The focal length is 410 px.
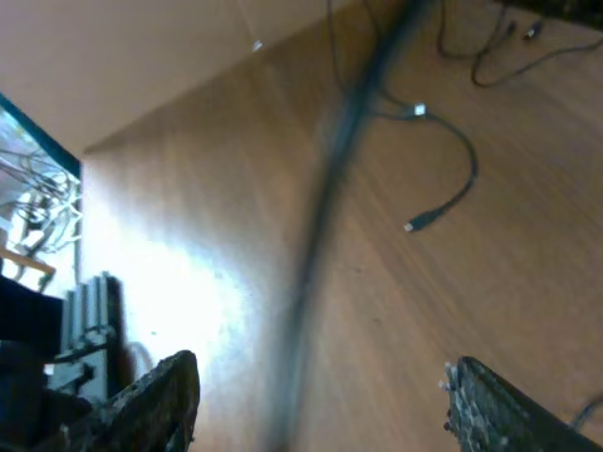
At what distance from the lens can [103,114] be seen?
759mm

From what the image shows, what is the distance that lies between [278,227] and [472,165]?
24.0cm

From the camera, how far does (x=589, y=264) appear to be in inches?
13.54

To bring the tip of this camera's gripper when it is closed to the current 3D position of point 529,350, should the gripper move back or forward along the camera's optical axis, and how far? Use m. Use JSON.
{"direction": "forward", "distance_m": 0.230}

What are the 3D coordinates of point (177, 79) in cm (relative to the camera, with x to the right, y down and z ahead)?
(-22.3, -26.6, 75.6)

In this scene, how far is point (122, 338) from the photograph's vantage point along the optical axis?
19.52 inches

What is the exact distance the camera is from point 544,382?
0.308m

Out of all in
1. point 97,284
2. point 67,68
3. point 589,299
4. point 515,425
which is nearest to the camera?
point 515,425

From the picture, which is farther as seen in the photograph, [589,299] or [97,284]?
[97,284]

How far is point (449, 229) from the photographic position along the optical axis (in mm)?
416

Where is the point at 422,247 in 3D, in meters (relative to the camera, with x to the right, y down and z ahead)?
(0.126, 0.023, 0.415)

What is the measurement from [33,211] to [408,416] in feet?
8.172

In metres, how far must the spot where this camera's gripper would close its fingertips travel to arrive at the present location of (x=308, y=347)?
0.318

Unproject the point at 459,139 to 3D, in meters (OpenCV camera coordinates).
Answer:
(0.190, -0.103, 0.477)

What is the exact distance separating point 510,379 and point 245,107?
549 mm

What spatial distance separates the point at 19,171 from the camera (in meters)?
2.269

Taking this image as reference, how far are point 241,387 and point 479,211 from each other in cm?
29.9

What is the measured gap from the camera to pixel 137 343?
0.483m

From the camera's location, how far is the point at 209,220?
55.7 centimetres

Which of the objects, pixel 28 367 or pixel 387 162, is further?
pixel 387 162

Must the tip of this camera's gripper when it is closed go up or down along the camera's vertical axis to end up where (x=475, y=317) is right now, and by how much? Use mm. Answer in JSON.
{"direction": "down", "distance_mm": 47}

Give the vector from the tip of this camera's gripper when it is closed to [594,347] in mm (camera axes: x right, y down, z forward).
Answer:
(228, 62, 213)

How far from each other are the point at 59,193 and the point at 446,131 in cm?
233.6

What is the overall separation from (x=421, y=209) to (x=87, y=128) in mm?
633

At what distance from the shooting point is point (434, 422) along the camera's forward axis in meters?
0.323

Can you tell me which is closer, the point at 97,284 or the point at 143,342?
the point at 143,342

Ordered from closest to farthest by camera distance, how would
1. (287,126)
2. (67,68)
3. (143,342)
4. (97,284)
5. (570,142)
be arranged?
(570,142) → (143,342) → (97,284) → (287,126) → (67,68)
